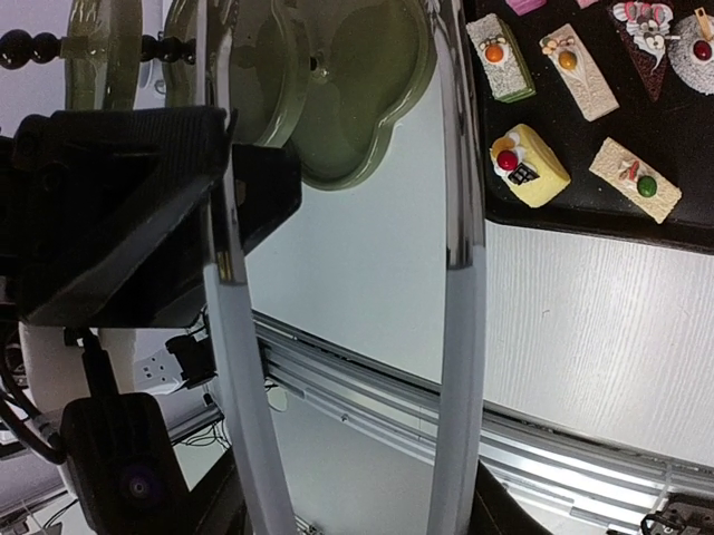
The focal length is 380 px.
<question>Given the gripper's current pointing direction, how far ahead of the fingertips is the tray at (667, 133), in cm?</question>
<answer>Approx. 15.6 cm</answer>
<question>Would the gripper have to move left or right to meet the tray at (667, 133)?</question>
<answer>Right</answer>
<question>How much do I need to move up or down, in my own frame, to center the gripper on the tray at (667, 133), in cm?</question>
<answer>8.7 cm up</answer>
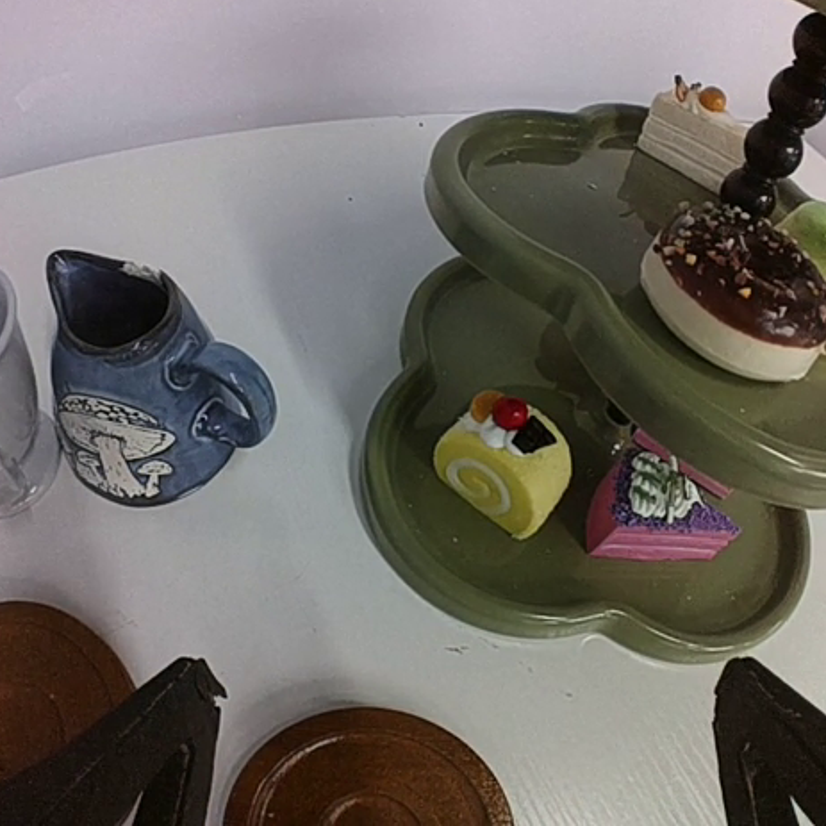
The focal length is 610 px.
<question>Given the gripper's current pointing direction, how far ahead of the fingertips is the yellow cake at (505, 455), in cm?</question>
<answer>Approx. 15.4 cm</answer>
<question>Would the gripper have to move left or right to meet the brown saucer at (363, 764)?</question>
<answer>Left</answer>
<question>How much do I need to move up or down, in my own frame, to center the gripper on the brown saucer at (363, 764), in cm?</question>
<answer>12.8 cm down</answer>
